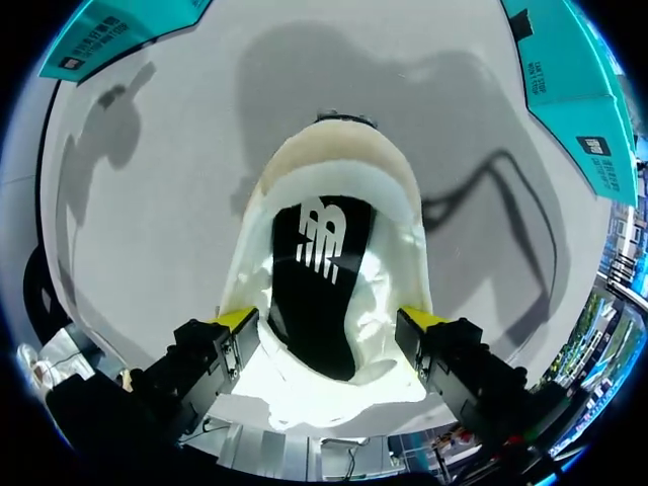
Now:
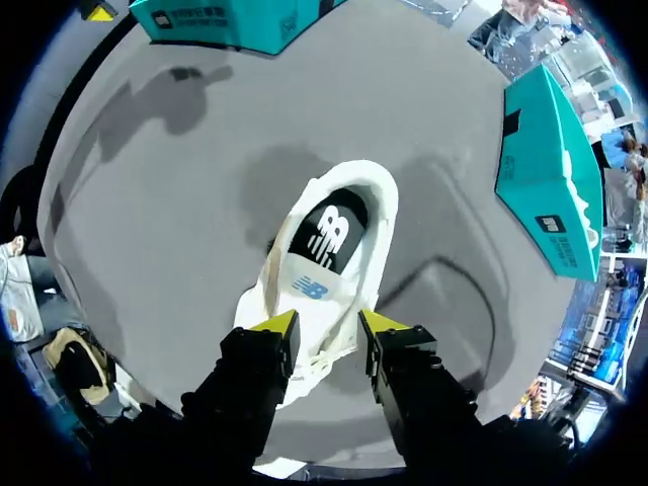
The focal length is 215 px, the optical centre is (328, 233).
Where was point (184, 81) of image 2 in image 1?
[112, 104]
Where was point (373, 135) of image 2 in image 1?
[352, 58]
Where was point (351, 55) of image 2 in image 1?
out of view
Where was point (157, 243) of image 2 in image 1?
[157, 285]
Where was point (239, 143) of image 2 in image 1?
[186, 139]
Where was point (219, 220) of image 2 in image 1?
[201, 238]
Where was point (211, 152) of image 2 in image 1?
[162, 165]
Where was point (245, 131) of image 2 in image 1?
[187, 121]
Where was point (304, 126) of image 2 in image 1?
[254, 81]
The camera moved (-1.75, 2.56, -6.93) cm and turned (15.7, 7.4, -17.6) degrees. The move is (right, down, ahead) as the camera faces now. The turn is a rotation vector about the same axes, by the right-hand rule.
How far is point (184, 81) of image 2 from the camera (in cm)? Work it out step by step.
Match in image 1: (112, 104)
Lens distortion: too large to triangulate
Depth ≈ 21.6 cm
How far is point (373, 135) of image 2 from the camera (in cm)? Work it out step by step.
Match in image 1: (352, 58)
Lens distortion: too large to triangulate
Depth ≈ 24.7 cm
